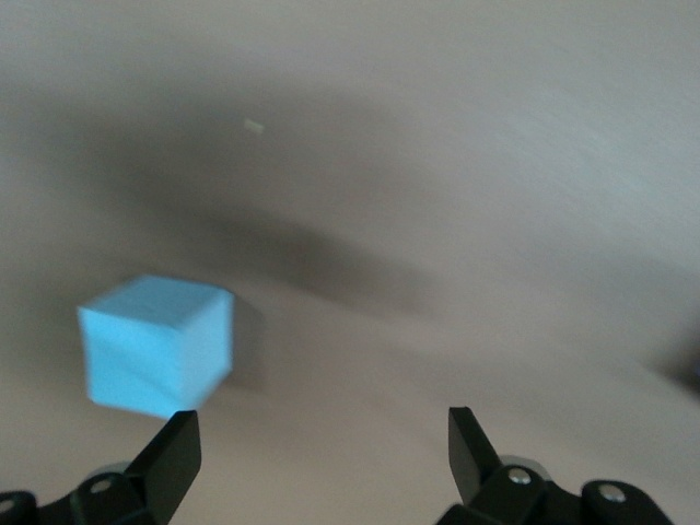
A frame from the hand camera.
Would a 20 cm slot accommodate the light blue block at (159, 333) widthwise? Yes or no?
Yes
